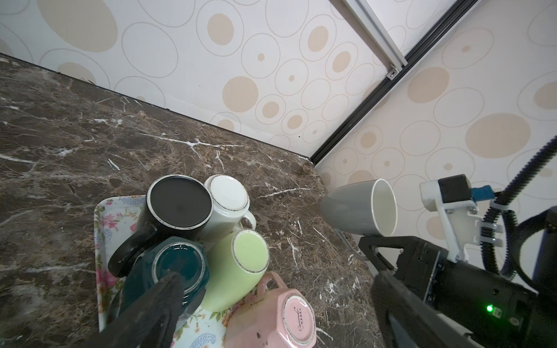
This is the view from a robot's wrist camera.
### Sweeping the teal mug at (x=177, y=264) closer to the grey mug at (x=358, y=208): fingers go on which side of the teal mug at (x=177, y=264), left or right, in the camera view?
left

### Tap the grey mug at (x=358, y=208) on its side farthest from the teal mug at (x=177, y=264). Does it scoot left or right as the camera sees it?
left

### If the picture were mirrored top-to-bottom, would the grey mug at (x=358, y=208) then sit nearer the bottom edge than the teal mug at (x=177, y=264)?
yes

